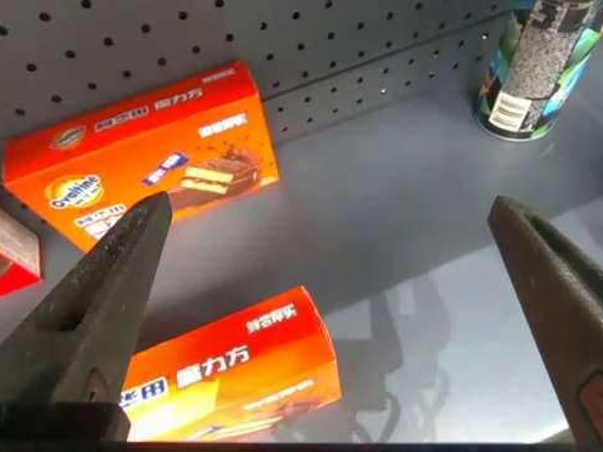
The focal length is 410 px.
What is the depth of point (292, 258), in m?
0.32
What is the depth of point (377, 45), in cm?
33.5
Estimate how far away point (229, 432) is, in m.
0.21
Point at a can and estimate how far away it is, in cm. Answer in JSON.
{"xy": [555, 26], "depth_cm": 26.6}
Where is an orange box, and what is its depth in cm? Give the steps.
Pixel: (179, 142)
Endpoints: (25, 203), (264, 121)
Size in the image = sqrt((264 - 25)**2 + (203 - 121)**2) = 253 px
True size ~ 17.1 cm
Depth = focal length * true size / size in the image = 410 * 17.1 / 253 = 27.7 cm
